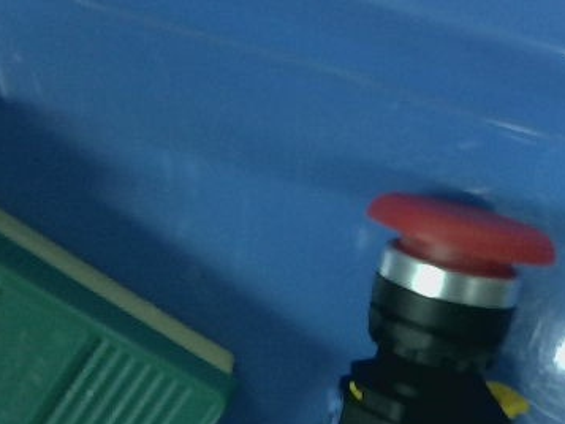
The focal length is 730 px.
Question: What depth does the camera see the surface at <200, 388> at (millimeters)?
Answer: Approx. 139 millimeters

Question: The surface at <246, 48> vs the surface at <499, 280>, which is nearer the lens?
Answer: The surface at <499, 280>

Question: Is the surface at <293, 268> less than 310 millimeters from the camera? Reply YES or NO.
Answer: YES

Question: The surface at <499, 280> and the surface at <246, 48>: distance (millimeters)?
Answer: Approx. 73 millimeters

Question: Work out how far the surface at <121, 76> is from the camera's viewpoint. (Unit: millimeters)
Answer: Approx. 160 millimeters

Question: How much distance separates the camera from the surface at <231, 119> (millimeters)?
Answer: Approx. 162 millimeters

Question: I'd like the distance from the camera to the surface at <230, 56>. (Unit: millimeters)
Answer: Approx. 161 millimeters

